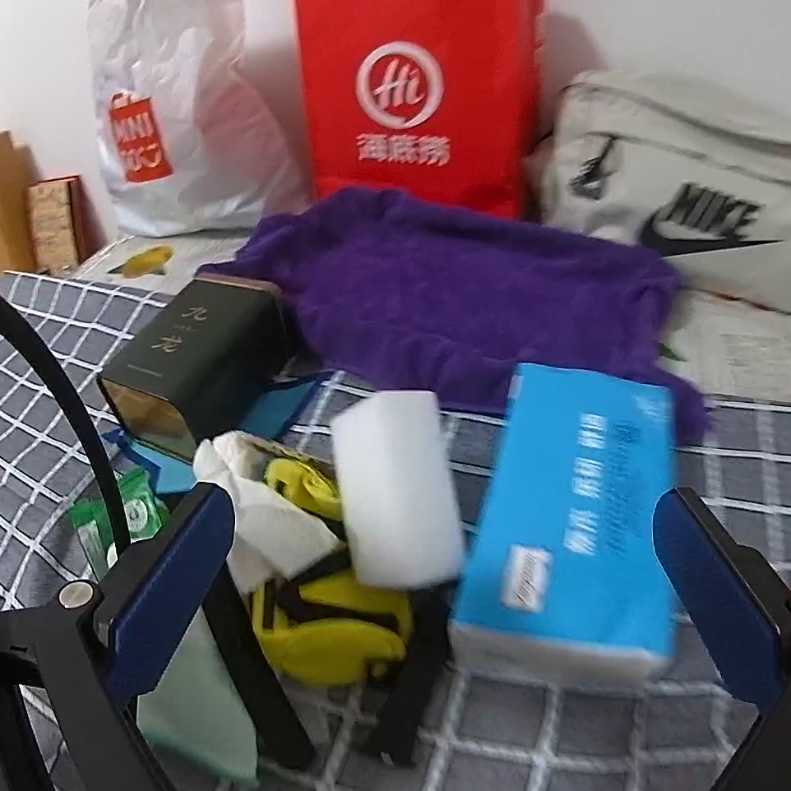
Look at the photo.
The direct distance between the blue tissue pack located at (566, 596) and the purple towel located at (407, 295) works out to 30 cm.
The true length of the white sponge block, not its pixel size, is 8 cm.
